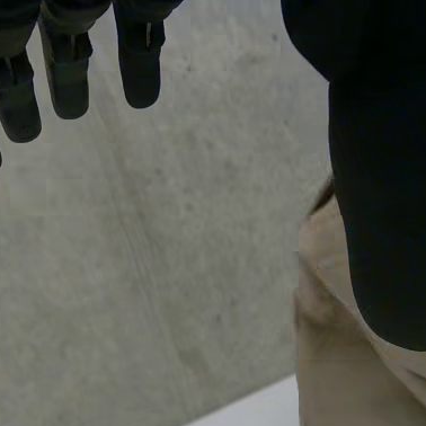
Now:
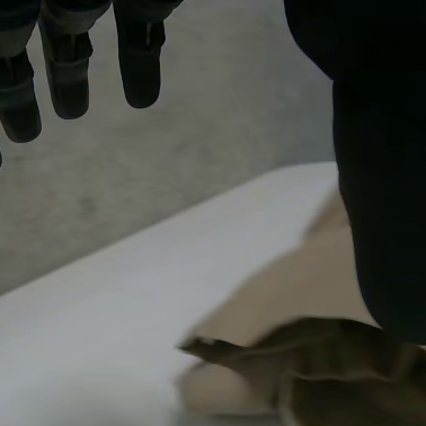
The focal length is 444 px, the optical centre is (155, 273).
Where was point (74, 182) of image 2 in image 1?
[275, 318]
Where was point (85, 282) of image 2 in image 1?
[286, 410]
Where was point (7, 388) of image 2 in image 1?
out of view
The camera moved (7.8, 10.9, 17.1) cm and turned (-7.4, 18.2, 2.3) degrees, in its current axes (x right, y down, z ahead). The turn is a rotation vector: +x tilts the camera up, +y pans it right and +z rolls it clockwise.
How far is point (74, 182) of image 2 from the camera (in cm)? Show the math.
In image 1: (275, 318)
Lens distortion: small
Without the rotation = (275, 318) rotated by (7.4, -18.2, -2.3) degrees = (131, 258)
Disparity in y = 258 - 182 = 76 px
Pixels from centre = 258 - 273 = -15 px
Depth = (focal length · move down - pixels from centre · move ahead) / disparity = (444 · 10.9 - (-15) · 17.1) / 76 = (4839.6 - (-256.5)) / 76 = 5096.1 / 76 = 67.1 cm
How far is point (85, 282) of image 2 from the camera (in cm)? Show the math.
In image 1: (286, 410)
Lens distortion: small
Without the rotation = (286, 410) rotated by (7.4, -18.2, -2.3) degrees = (143, 342)
Disparity in y = 342 - 282 = 60 px
Pixels from centre = 342 - 273 = 69 px
Depth = (focal length · move down - pixels from centre · move ahead) / disparity = (444 · 10.9 - 69 · 17.1) / 60 = (4839.6 - 1179.9) / 60 = 3659.7 / 60 = 61.0 cm
